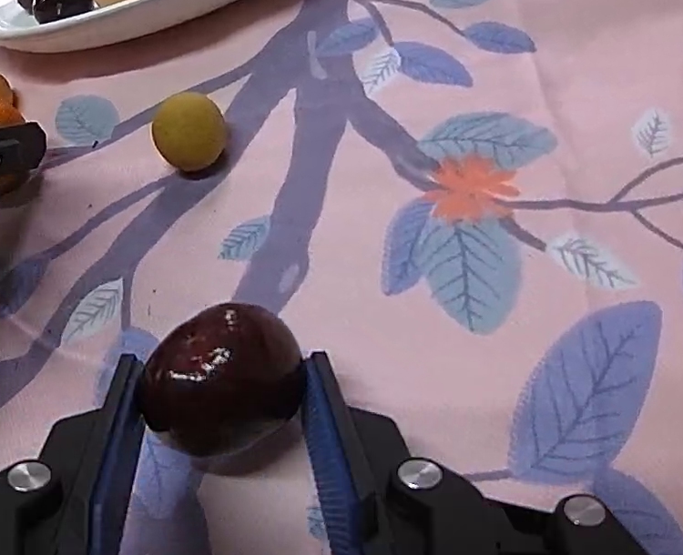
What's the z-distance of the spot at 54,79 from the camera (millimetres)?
239 mm
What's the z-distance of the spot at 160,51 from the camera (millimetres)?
233 mm
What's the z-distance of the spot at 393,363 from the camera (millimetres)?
133 mm
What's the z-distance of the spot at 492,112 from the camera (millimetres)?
175 mm
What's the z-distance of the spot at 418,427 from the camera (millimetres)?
123 mm
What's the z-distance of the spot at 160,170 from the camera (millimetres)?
189 mm
